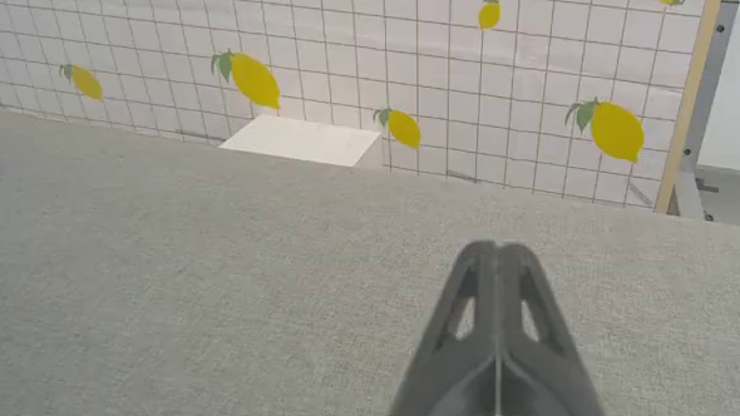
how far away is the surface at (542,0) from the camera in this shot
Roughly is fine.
76 cm
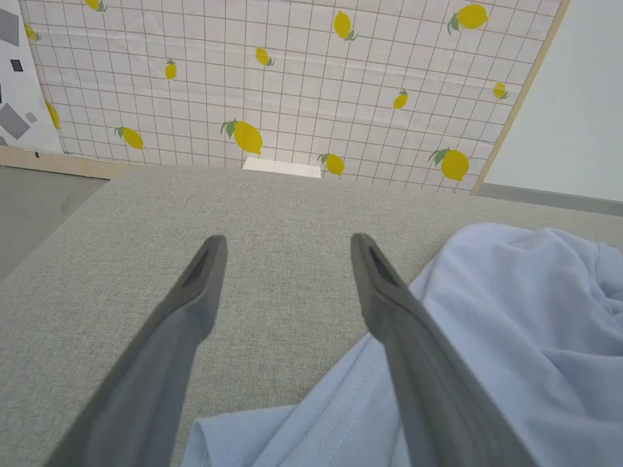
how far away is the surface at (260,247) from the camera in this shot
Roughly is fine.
28 cm
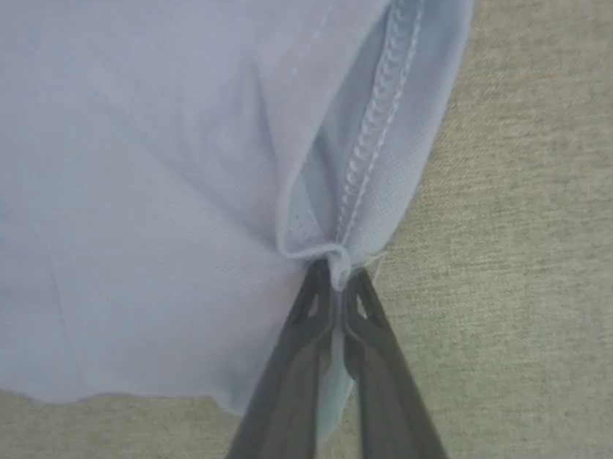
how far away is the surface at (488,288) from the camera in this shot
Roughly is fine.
10 cm
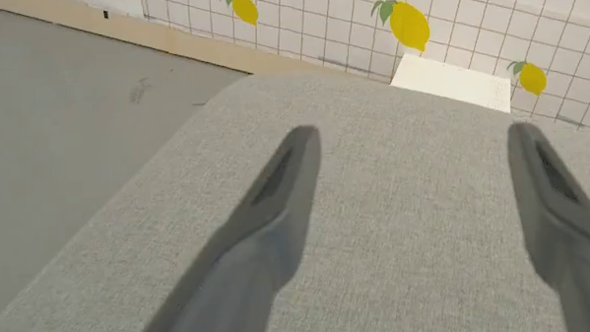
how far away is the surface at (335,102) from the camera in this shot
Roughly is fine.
41 cm
